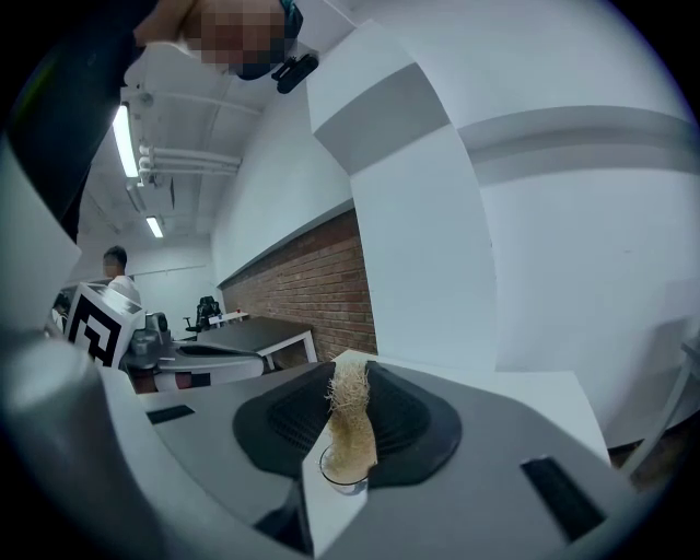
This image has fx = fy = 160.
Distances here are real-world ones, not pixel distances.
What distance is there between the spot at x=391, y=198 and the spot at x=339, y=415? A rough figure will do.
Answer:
54 cm
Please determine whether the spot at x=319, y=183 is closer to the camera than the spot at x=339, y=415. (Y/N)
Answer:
N
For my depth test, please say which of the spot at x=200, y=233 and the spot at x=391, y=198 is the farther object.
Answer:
the spot at x=200, y=233
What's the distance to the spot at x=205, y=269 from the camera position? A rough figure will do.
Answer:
373 cm
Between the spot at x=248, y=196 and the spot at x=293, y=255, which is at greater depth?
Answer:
the spot at x=248, y=196
